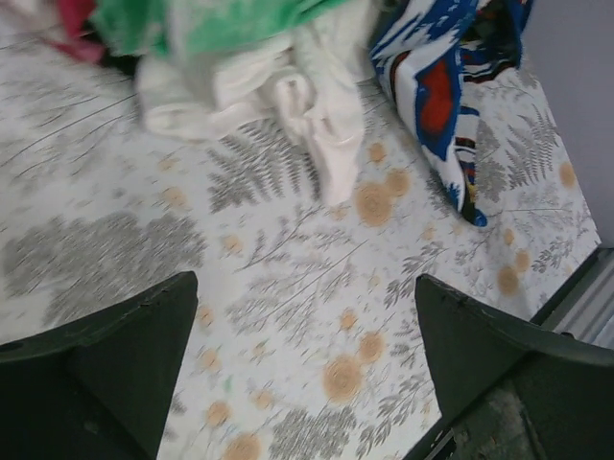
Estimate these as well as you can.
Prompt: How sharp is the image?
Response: The image is blurry, especially on the left side.

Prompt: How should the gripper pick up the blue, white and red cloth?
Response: Pinch a loose fold of the fabric and lift it slowly so it doesn't drag other cloths along.

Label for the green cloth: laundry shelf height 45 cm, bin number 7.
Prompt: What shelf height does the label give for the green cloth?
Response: 45 cm

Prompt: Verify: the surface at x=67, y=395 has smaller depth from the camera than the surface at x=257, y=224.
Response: Yes.

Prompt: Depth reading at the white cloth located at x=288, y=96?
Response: 30.1 centimeters.

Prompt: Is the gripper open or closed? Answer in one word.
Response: Open

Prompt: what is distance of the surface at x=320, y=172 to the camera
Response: 33.5 centimeters.

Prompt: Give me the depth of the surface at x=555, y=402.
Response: 6.3 centimeters.

